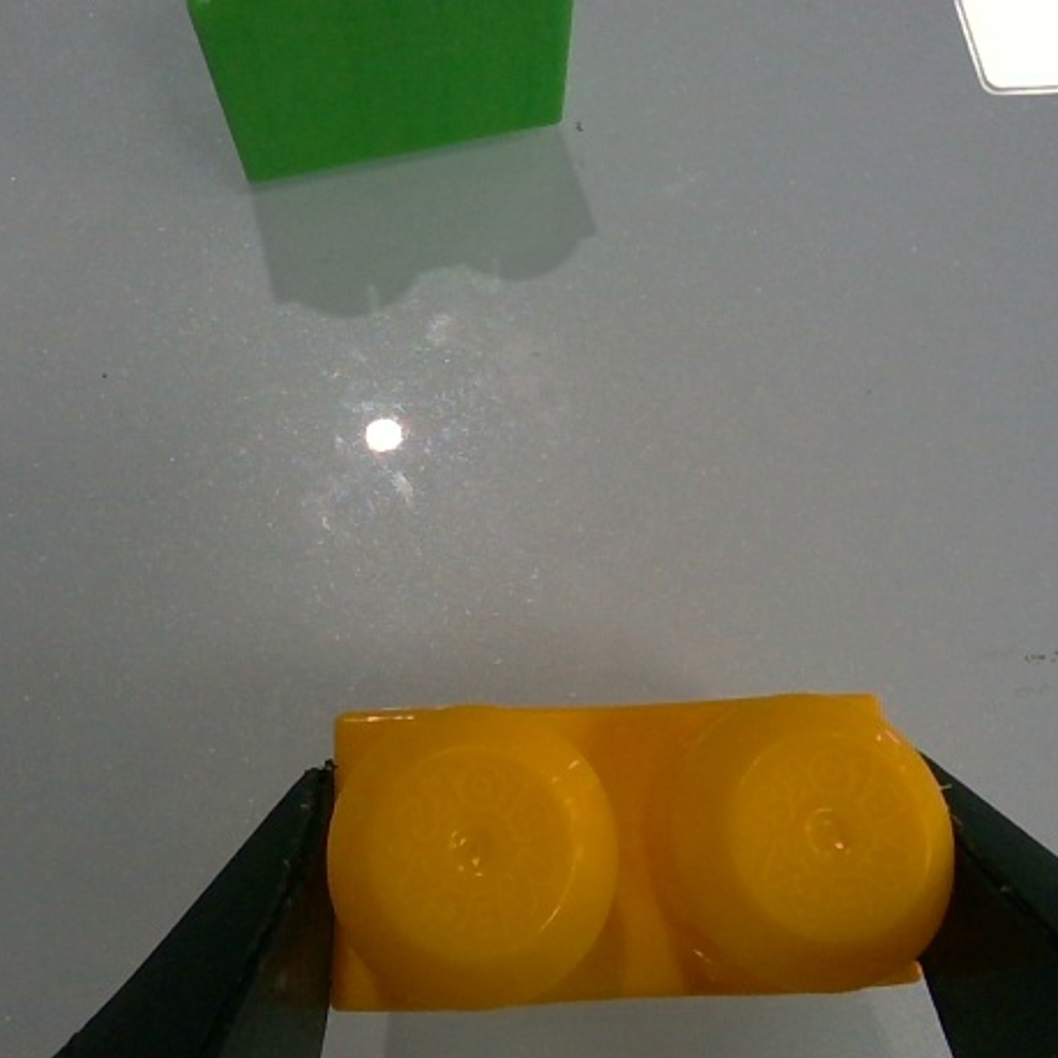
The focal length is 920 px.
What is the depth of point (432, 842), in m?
0.081
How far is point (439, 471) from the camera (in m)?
0.167
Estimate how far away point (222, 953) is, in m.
0.073
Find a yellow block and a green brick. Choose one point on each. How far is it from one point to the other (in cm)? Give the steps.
Yellow block: at (736, 847), depth ~ 8.0 cm
Green brick: at (326, 81), depth ~ 16.7 cm
Offset across the image ~ 12.5 cm
Depth offset = 16.7 - 8.0 = 8.7 cm
Total distance = sqrt(offset across the image**2 + depth offset**2) = sqrt(12.5**2 + 8.7**2) = 15.2 cm
